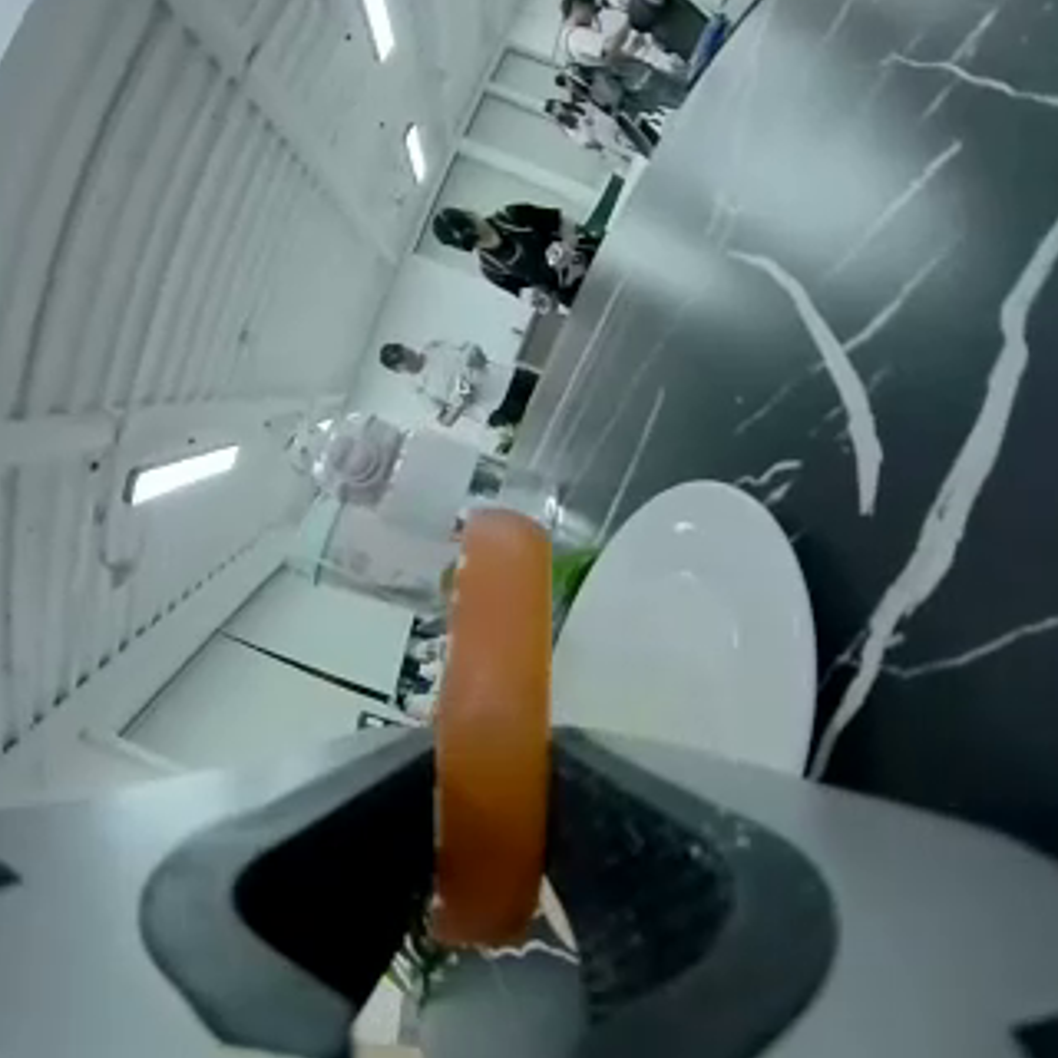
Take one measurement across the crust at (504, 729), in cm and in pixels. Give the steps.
Physical size: about 2.3 cm
Endpoints: (434, 729), (550, 729)
Size in the image = 550 - 434 = 116 px
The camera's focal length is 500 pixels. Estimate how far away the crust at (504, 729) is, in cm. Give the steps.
Depth = focal length * physical size / size in the image = 500 * 2.3 / 116 = 9.9 cm
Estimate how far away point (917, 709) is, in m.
0.071
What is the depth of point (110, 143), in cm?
157.5
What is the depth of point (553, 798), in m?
0.090
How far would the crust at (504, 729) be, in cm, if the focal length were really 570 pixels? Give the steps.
Depth = focal length * physical size / size in the image = 570 * 2.3 / 116 = 11.3 cm
